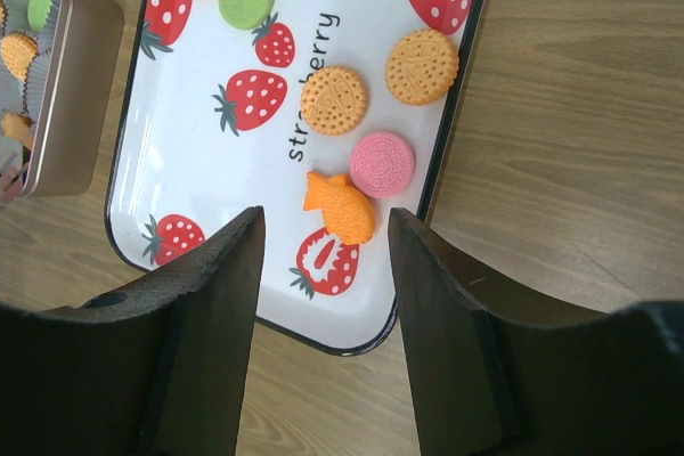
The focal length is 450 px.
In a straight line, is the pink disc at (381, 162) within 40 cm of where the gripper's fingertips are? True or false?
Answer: True
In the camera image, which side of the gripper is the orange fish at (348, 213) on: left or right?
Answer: right
